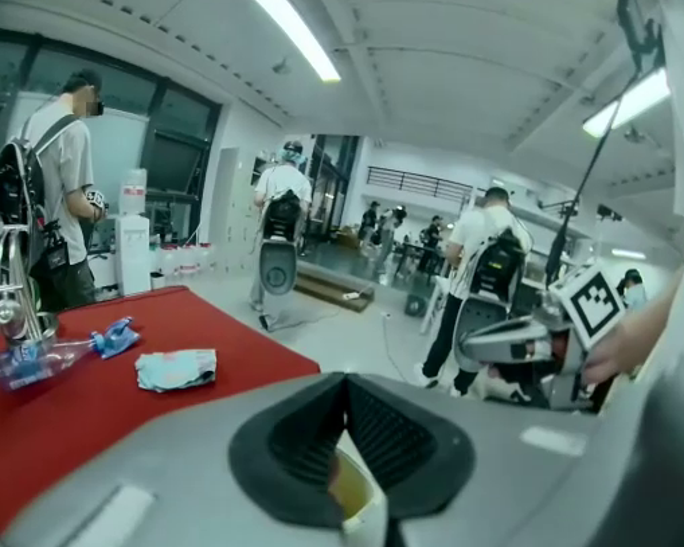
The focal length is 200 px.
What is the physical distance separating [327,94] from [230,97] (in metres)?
1.37

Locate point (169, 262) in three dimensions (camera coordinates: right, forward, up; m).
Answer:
(-2.064, 1.999, 0.127)

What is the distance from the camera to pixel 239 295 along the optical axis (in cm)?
231.4

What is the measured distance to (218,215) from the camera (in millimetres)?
2446

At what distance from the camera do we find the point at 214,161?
2.36 metres

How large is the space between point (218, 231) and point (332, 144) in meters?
4.02

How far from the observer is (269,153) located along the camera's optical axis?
8.992 ft

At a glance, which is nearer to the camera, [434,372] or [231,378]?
[231,378]

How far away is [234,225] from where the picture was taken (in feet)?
8.25

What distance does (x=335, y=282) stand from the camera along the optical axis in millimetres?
3119

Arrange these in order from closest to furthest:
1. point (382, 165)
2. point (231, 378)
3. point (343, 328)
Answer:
1. point (231, 378)
2. point (343, 328)
3. point (382, 165)

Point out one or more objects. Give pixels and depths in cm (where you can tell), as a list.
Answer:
- wrapper (113, 335)
- bottle (35, 358)
- packet (176, 370): 29.1 cm

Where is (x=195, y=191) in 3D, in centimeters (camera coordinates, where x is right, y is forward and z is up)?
(-213.8, 245.8, 119.9)

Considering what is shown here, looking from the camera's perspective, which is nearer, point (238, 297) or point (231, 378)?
point (231, 378)

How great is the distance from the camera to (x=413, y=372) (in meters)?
1.62

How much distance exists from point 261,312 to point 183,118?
2791 mm

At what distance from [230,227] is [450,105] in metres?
3.28

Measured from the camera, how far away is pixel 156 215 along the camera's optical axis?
2047 millimetres
